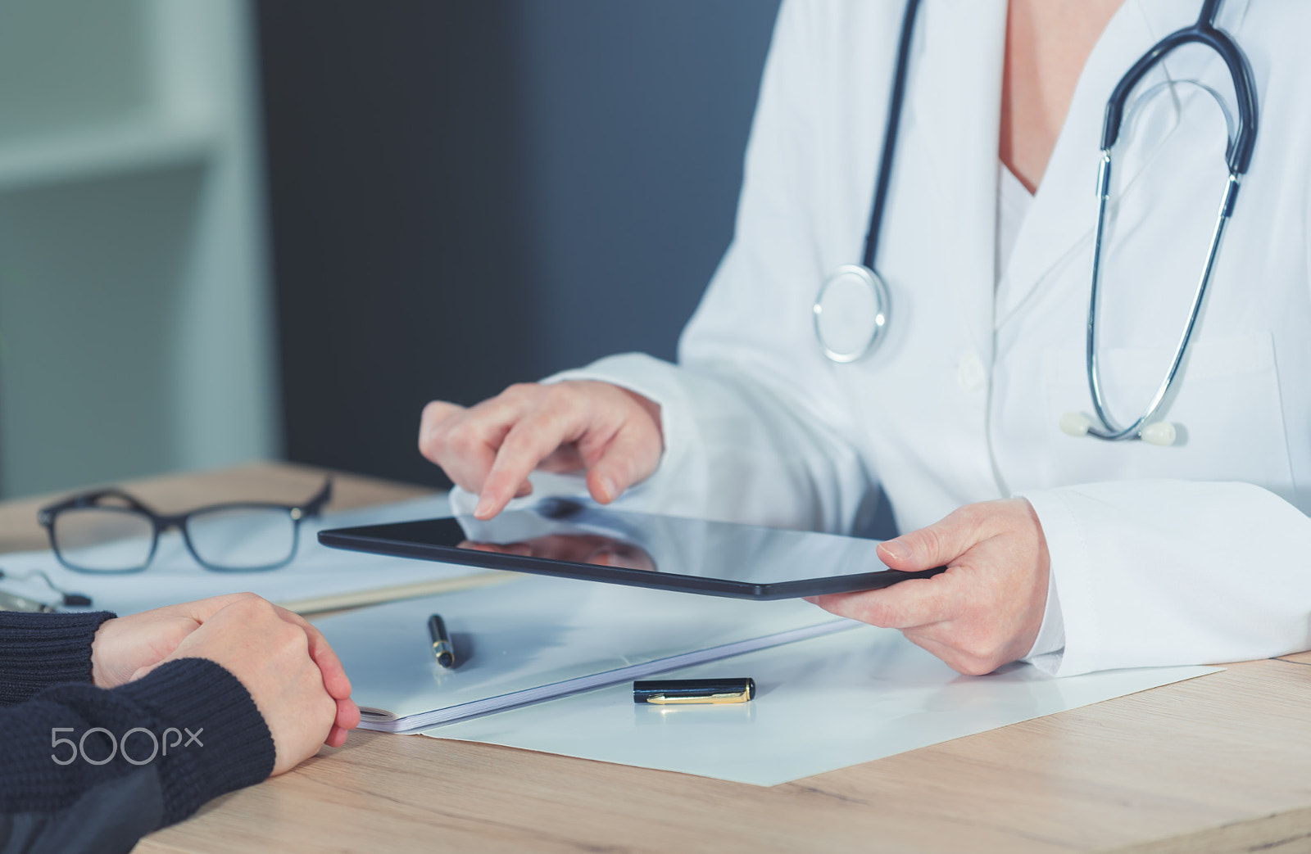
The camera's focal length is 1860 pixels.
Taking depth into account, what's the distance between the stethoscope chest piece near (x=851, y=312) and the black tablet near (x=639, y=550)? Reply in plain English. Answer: A string stretched from the stethoscope chest piece near (x=851, y=312) to the black tablet near (x=639, y=550) would measure 25.6 centimeters.
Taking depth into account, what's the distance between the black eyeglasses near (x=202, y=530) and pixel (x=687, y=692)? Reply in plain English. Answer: A string stretched from the black eyeglasses near (x=202, y=530) to pixel (x=687, y=692) would measure 40.3 centimeters.
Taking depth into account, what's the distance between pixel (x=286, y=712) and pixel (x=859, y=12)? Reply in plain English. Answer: A string stretched from pixel (x=286, y=712) to pixel (x=859, y=12) would measure 49.4 centimeters.
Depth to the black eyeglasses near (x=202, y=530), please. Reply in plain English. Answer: The z-distance from the camera to the black eyeglasses near (x=202, y=530) is 98.2 centimeters.
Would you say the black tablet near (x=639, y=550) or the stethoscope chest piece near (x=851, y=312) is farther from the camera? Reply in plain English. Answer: Of the black tablet near (x=639, y=550) and the stethoscope chest piece near (x=851, y=312), the camera is farther from the stethoscope chest piece.
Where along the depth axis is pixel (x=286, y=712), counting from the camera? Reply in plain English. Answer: The camera is separated from pixel (x=286, y=712) by 62.5 centimeters.
